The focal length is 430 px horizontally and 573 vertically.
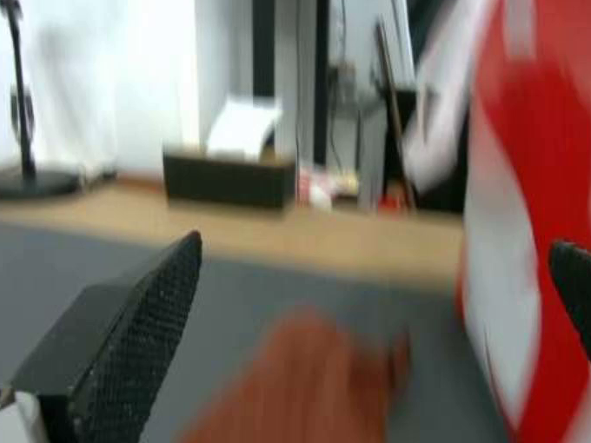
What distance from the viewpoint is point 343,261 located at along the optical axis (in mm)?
601

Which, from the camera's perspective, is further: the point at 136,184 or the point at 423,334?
the point at 136,184

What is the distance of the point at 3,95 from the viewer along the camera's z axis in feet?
3.629

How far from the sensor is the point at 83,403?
0.074m

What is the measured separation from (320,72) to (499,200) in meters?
1.103

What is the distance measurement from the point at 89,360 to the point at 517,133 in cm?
28.5

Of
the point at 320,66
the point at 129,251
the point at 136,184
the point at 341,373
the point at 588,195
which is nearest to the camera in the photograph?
the point at 588,195

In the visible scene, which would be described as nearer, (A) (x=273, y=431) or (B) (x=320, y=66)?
(A) (x=273, y=431)

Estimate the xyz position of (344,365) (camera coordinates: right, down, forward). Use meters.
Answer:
(0.041, 0.088, 0.338)

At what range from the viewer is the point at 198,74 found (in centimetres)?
88.8

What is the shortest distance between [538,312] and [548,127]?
89 millimetres

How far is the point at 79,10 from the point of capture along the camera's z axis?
0.960 metres

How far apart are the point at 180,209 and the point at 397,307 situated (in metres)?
0.456

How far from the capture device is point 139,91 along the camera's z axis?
0.949 metres

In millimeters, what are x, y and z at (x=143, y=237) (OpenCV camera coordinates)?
(-228, 19, 668)

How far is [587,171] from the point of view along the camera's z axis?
0.216 m

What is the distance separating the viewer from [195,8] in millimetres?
859

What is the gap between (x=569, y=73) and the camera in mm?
228

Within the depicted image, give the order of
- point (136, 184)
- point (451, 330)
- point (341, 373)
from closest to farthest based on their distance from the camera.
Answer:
point (341, 373) → point (451, 330) → point (136, 184)

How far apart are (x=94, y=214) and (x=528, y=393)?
709mm

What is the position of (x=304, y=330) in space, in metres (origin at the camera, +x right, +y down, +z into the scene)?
(0.009, 0.073, 0.372)

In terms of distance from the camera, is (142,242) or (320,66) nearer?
(142,242)

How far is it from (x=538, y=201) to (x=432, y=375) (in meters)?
0.172
